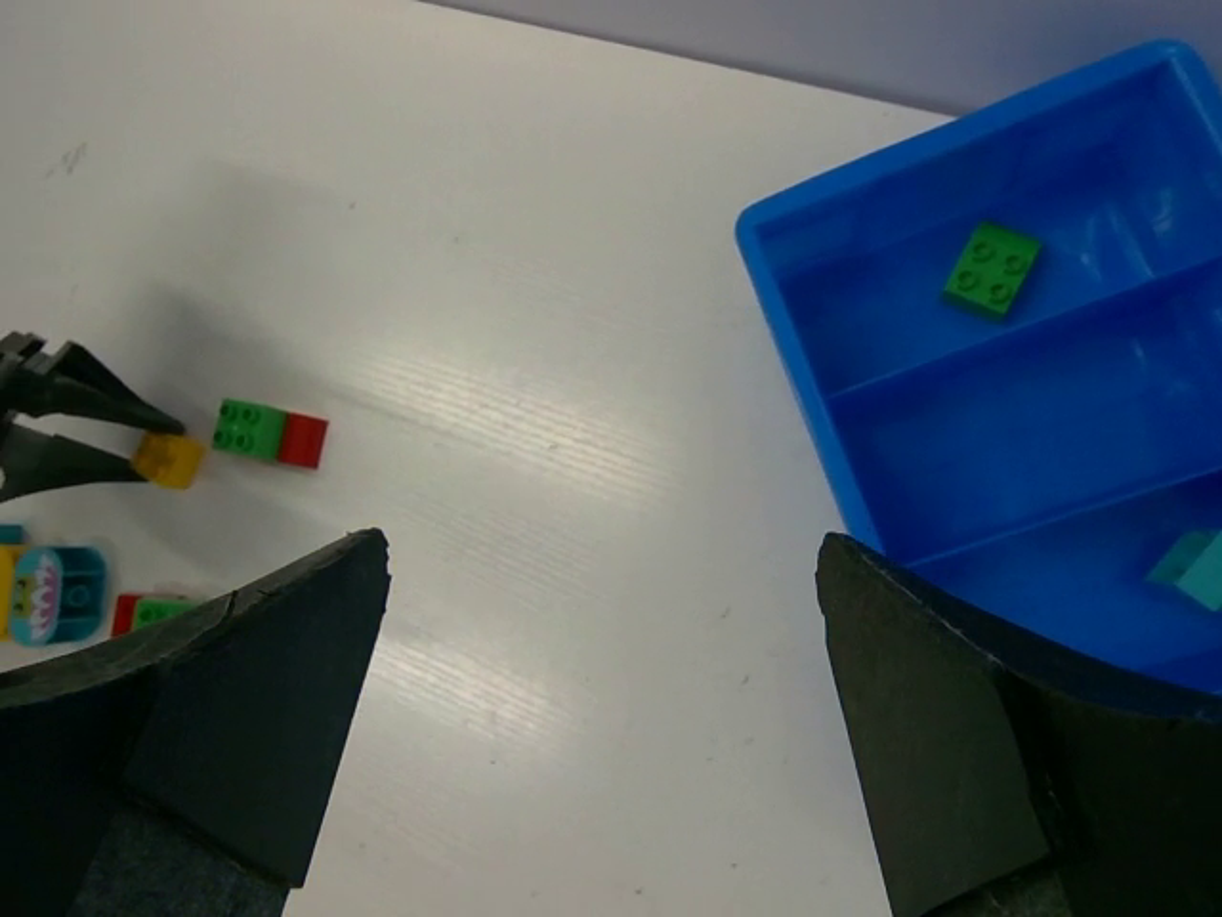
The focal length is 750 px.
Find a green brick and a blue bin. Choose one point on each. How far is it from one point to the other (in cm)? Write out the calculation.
Green brick: at (991, 268), depth: about 36.9 cm
Blue bin: at (793, 363), depth: about 32.6 cm
Difference across the image: about 12.1 cm
Depth difference = 36.9 - 32.6 = 4.3 cm
Distance = sqrt(difference across the image^2 + depth difference^2) = sqrt(12.1^2 + 4.3^2) = 12.8 cm
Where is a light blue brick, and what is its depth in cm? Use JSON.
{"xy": [1194, 568], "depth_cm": 32.0}
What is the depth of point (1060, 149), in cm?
35.5
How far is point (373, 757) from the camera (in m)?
0.435
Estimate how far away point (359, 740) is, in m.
0.438
